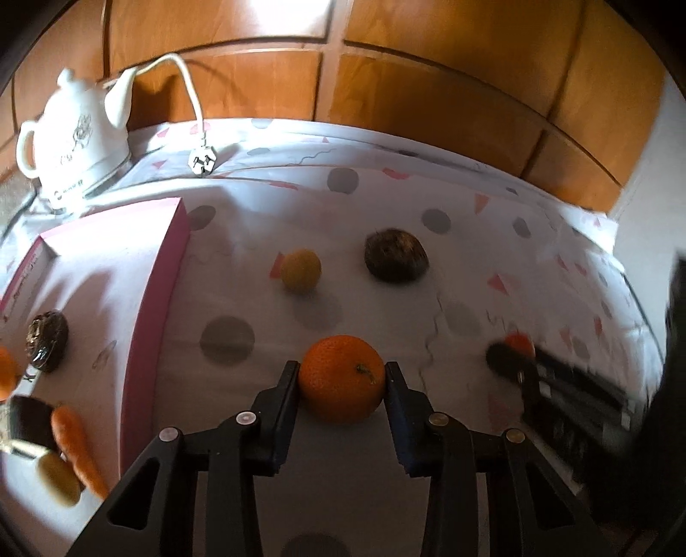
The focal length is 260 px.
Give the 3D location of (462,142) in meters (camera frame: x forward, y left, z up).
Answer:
(0.343, -0.199, 0.255)

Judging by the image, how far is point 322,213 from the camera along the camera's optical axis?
8.48 inches

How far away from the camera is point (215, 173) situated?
0.779 feet

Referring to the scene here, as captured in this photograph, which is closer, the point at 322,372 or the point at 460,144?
the point at 322,372

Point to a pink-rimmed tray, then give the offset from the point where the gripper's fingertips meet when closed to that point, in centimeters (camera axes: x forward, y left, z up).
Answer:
(161,291), offset (-0.8, 10.1, 3.8)

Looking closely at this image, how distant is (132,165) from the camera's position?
9.91 inches

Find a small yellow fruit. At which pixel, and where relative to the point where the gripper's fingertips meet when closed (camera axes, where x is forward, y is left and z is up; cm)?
[301, 271], offset (2.0, 2.3, 5.0)

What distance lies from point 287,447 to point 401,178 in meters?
0.251

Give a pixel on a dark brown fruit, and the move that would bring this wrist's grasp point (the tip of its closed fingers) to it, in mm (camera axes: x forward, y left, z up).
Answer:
(397, 262), offset (41, -38, 59)

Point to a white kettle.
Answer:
(75, 142)

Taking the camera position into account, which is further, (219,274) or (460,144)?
(460,144)

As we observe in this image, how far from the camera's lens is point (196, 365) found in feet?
0.387

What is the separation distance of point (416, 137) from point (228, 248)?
0.338 meters

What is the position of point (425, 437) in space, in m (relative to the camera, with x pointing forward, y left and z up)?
(0.071, -0.026, -0.043)

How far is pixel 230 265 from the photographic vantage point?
0.163 m

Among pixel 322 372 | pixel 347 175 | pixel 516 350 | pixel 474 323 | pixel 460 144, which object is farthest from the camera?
pixel 460 144

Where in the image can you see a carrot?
(75, 446)

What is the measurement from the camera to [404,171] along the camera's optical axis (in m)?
0.296

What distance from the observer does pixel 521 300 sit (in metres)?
0.202

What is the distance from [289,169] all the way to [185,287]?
0.157m

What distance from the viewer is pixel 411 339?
0.156m
